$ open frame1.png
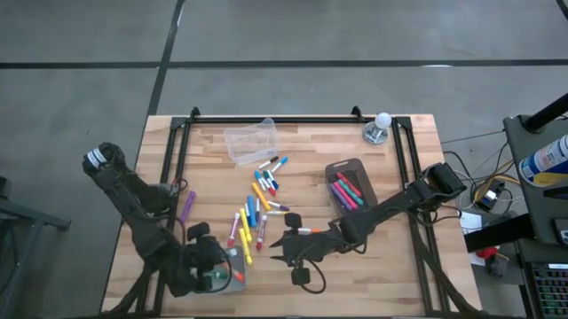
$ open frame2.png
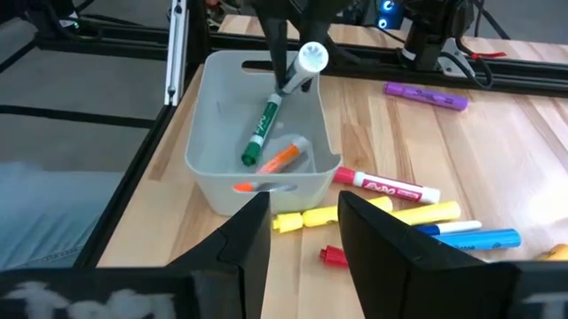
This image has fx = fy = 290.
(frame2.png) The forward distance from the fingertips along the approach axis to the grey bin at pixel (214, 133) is 9.9in.
